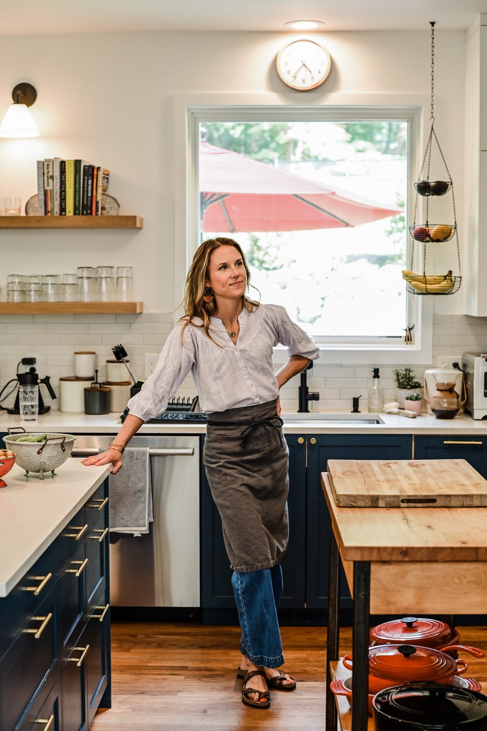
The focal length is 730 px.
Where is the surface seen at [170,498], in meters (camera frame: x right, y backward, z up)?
(-0.35, -3.57, -0.64)

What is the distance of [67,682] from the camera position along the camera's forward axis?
86.0 inches

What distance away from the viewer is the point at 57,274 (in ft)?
13.5

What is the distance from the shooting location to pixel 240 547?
282cm

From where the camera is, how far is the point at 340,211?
418cm

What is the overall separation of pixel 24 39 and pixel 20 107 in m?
0.42

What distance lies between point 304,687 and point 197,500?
0.99 m

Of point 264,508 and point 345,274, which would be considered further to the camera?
point 345,274

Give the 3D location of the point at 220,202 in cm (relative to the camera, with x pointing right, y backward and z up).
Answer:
(-13, -420, 93)

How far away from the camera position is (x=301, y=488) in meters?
3.56

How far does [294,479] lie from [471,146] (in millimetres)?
1985

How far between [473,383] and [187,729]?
2126mm

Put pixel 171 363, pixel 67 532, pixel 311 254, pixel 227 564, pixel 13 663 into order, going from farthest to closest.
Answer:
1. pixel 311 254
2. pixel 227 564
3. pixel 171 363
4. pixel 67 532
5. pixel 13 663

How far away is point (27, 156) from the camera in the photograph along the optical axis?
4.09m

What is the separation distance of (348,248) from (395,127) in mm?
719

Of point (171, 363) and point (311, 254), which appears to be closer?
point (171, 363)

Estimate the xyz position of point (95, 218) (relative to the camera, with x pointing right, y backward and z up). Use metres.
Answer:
(-0.79, -3.89, 0.78)

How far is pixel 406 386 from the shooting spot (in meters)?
3.99

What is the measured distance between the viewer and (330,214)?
4180 mm

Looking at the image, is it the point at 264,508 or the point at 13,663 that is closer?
the point at 13,663

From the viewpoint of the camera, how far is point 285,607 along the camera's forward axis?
3.61 meters

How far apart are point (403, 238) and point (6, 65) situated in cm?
240

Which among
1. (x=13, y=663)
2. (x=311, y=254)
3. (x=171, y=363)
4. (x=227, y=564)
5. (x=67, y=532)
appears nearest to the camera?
(x=13, y=663)
